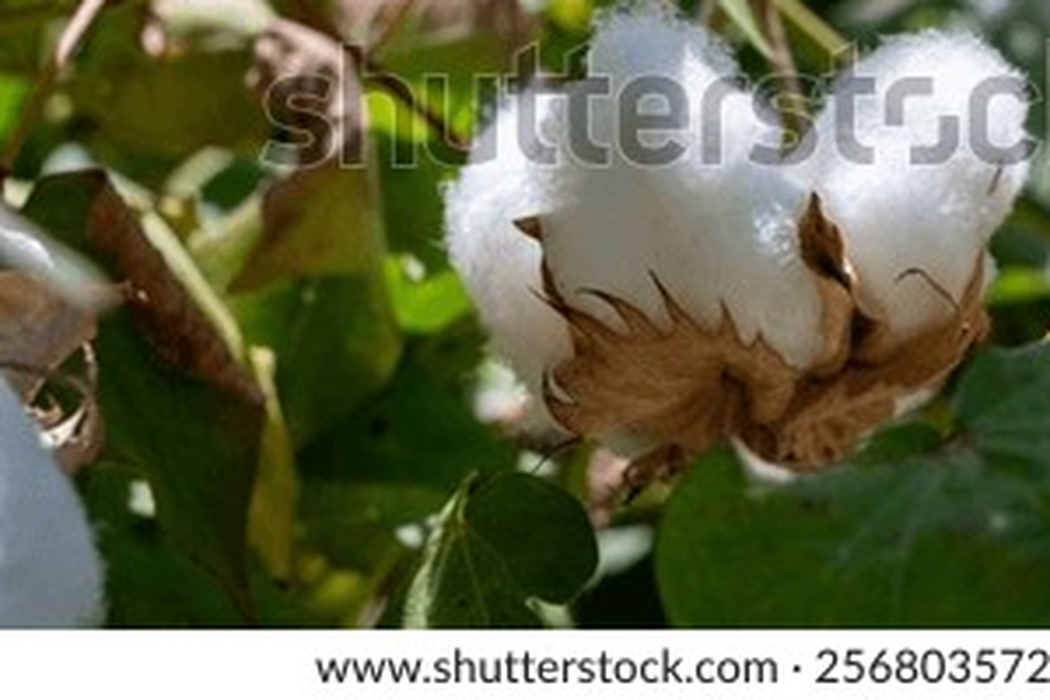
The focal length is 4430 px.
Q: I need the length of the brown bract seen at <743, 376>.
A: 5.2 cm
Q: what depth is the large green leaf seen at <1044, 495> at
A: 48.4 cm
